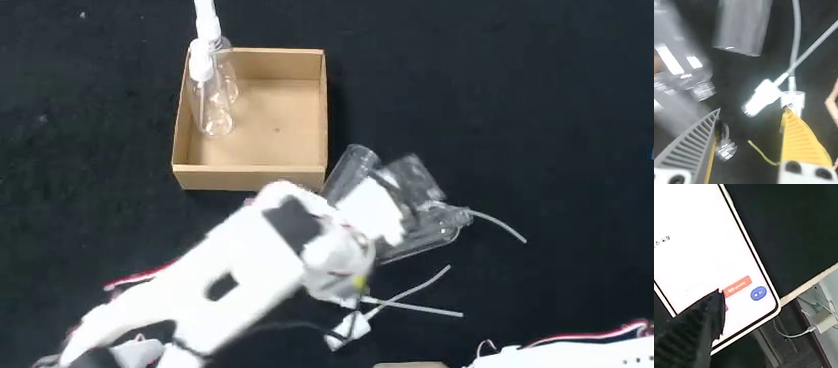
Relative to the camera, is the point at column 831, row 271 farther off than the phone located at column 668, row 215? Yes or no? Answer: yes
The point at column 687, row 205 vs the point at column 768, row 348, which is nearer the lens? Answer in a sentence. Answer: The point at column 687, row 205 sits closer.
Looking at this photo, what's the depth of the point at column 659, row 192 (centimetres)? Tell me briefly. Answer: Estimated at 20.5 cm.
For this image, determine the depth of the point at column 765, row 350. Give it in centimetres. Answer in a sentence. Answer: I'd estimate 121.5 cm.
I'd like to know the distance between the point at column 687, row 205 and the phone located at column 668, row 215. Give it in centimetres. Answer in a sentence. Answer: My estimate is 1.4 cm.
